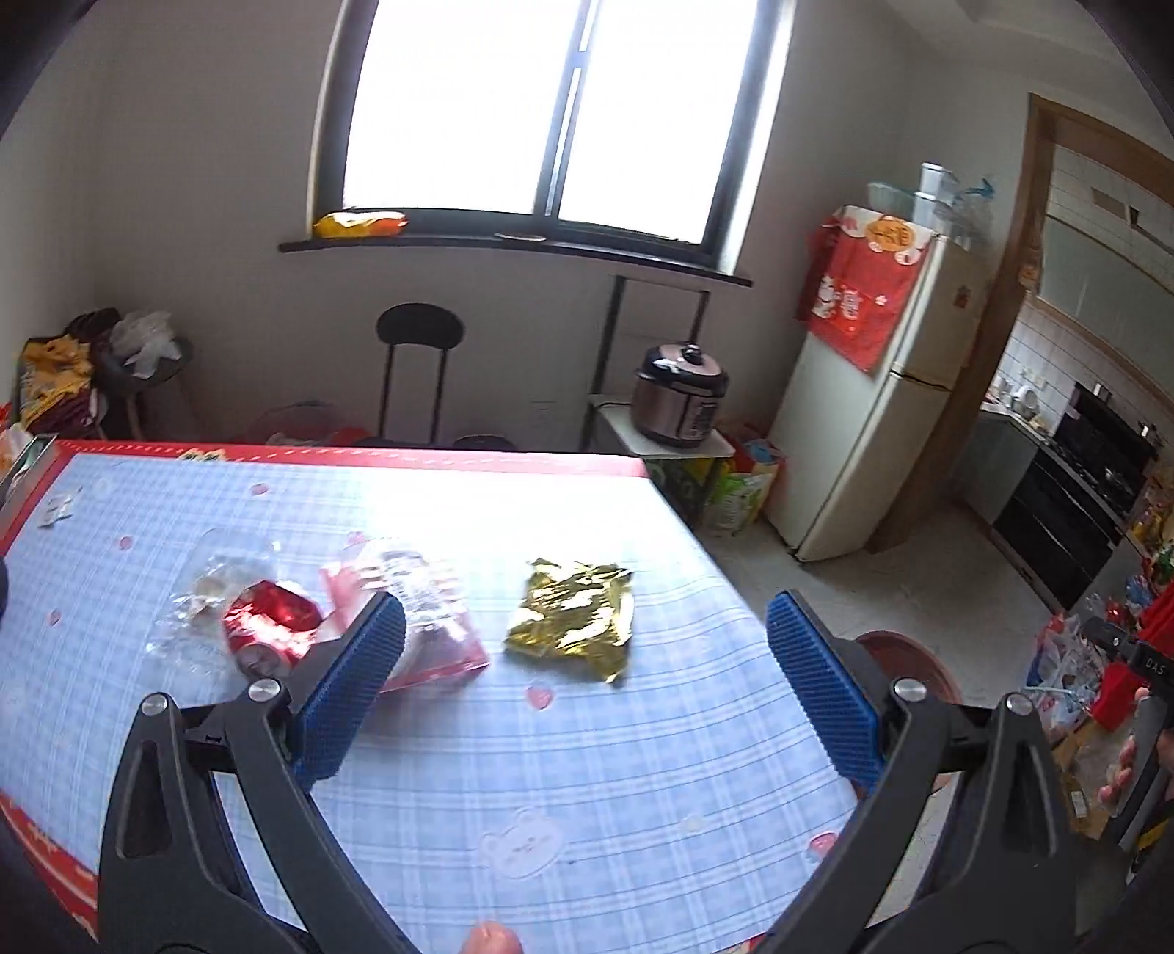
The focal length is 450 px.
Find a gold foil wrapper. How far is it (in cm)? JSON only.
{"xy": [577, 607], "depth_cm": 42.5}
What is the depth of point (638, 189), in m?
1.346
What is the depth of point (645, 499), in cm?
62.1
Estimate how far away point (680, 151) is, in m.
1.293
